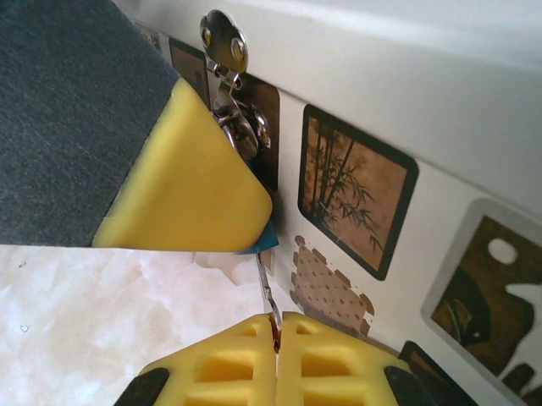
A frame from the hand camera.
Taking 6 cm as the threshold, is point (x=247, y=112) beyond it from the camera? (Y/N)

Y

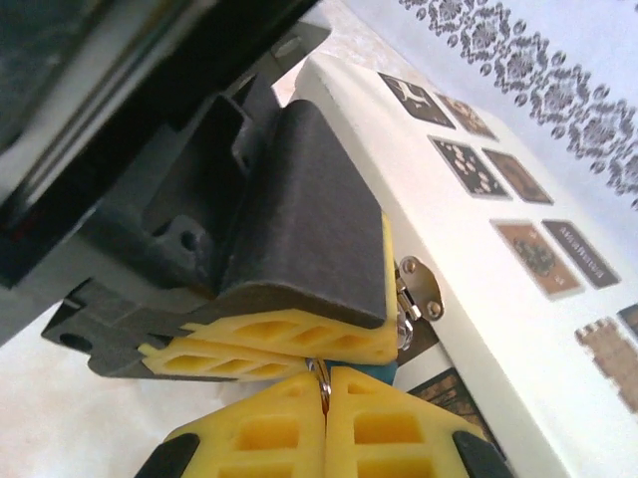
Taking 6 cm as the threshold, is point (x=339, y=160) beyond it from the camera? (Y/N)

Y

